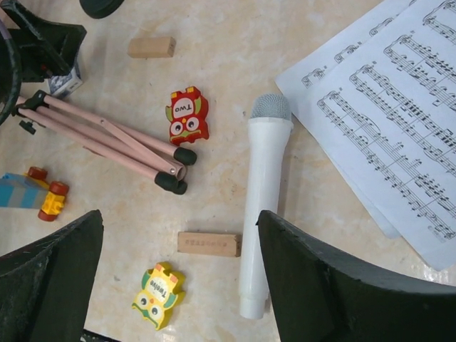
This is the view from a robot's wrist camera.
**Question:** If someone at the camera is told to take the rightmost of the two, which do they pick, the white microphone or the red owl toy?
(a) the white microphone
(b) the red owl toy
**Answer:** a

**Question:** Putting the red owl toy into the spot the white microphone currently occupies means moving it which way in the image, right or left?
(a) right
(b) left
**Answer:** a

